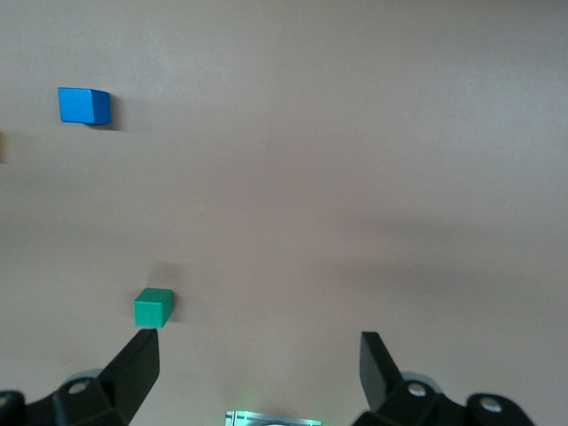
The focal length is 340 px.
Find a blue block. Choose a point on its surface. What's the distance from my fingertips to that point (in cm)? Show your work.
Where the fingertips would meet: pixel (263, 339), depth ≈ 16.4 cm
Blue block: pixel (82, 106), depth ≈ 49.8 cm
Ahead = object depth − fingertip depth = 49.8 − 16.4 = 33.4 cm
Right of the fingertips ≈ -28.8 cm
Down from the fingertips ≈ -21.8 cm
Total distance = √(ahead² + right² + down²) = √(33.4² + (-28.8)² + (-21.8)²) = 49.2 cm
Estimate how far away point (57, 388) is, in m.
0.686
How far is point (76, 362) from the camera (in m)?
0.671
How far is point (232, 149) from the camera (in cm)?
56.3
